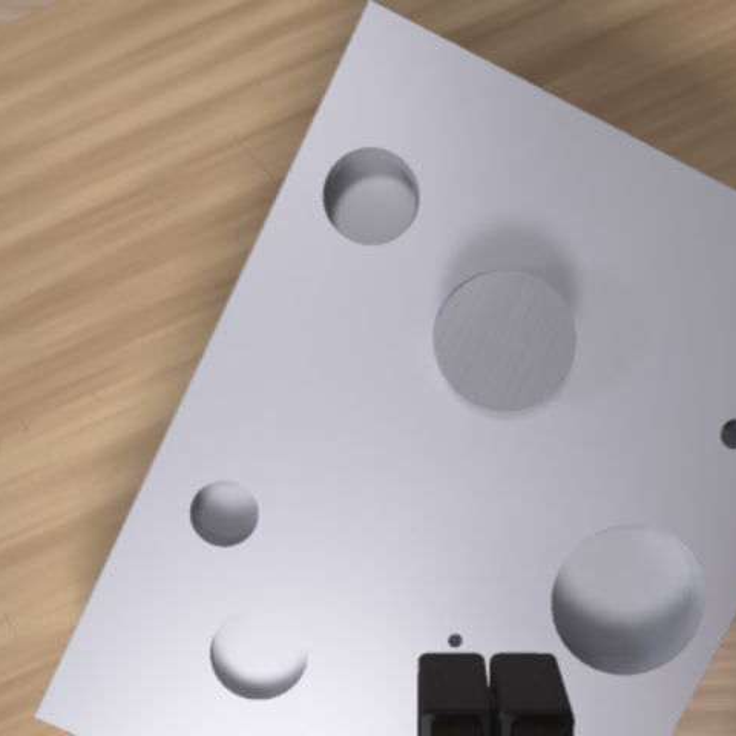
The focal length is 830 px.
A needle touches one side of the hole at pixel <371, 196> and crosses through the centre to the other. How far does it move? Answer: 0.025 m.
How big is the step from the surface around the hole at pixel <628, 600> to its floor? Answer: 0.011 m.
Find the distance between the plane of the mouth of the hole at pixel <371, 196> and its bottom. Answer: 0.018 m.
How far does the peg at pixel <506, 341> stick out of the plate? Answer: 0.011 m.
